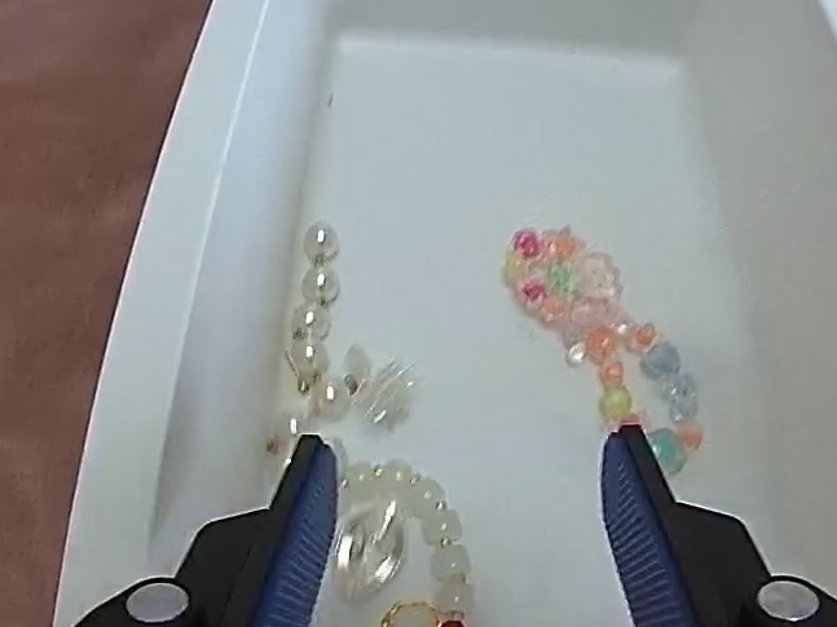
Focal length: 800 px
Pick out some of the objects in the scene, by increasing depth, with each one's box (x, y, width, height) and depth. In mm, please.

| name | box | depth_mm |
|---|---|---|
| white pearl bracelet | [265, 222, 152, 236] | 233 |
| colorful beaded bracelet | [502, 228, 202, 248] | 259 |

